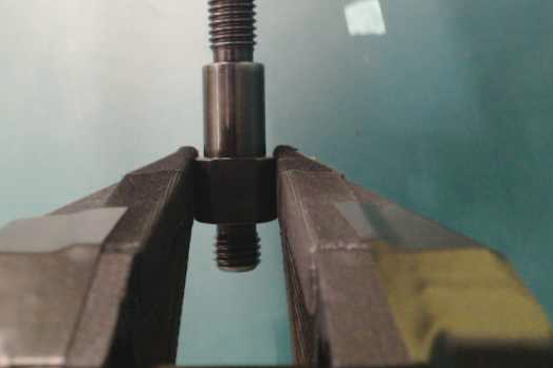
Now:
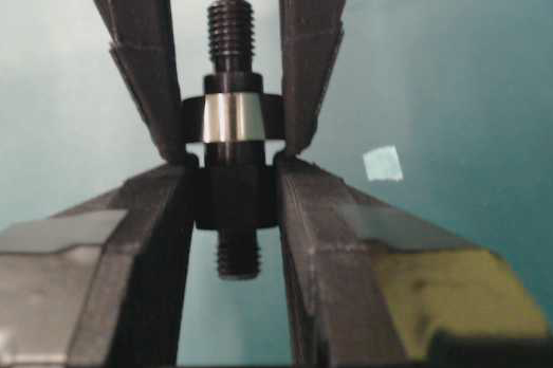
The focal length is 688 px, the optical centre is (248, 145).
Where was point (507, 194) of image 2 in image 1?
[491, 46]
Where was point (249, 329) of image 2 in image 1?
hidden
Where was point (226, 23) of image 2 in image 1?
moved
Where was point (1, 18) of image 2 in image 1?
out of view
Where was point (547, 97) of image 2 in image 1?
out of view
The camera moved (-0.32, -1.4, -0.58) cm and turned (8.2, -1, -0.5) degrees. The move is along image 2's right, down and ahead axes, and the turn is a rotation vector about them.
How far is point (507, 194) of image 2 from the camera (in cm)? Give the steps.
Match in image 1: (491, 46)
Lens distortion: small
Corrected for the turn = (491, 46) rotated by (-8.2, 1, 0.5) degrees = (503, 147)
Disparity in y = 147 − 194 = -47 px
Pixels from centre = 147 − 145 = 2 px
Depth = (focal length × move down − pixels from centre × move ahead) / disparity = (688 × (-1.4) − 2 × (-0.58)) / (-47) = (-963.2 − (-1.16)) / (-47) = -962.04 / (-47) = 20.5 cm
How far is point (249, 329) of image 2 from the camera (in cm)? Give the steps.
Match in image 1: hidden, so can't triangulate
Estimated depth ≈ 20.6 cm
